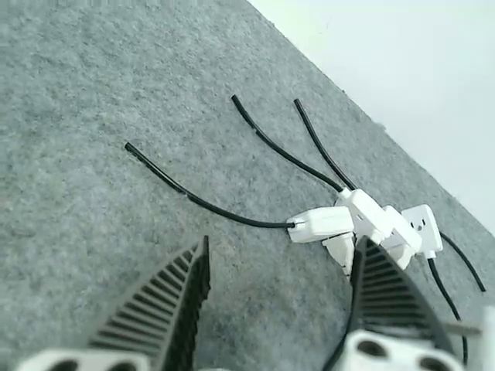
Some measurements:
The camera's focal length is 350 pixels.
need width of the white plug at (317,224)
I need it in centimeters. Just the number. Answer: 2.4
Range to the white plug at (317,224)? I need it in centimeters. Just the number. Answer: 25.3
